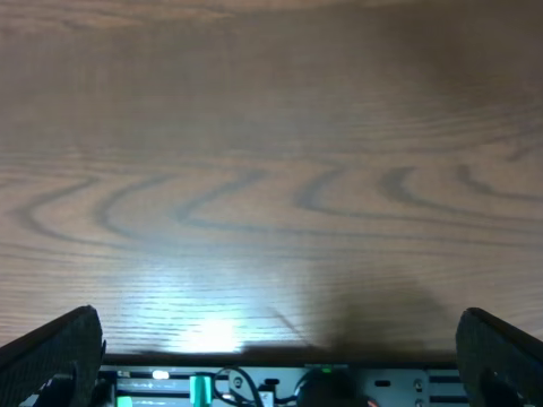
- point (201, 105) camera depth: 414 mm.
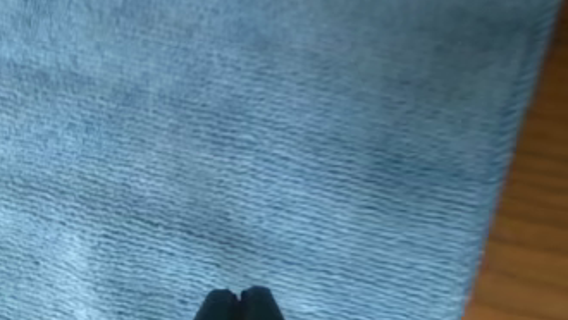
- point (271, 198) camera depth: 165 mm.
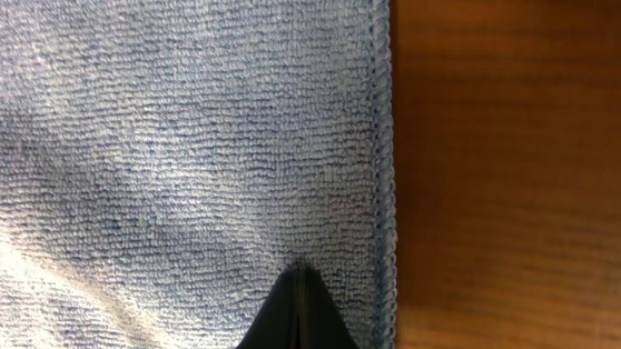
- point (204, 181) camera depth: 93 mm.
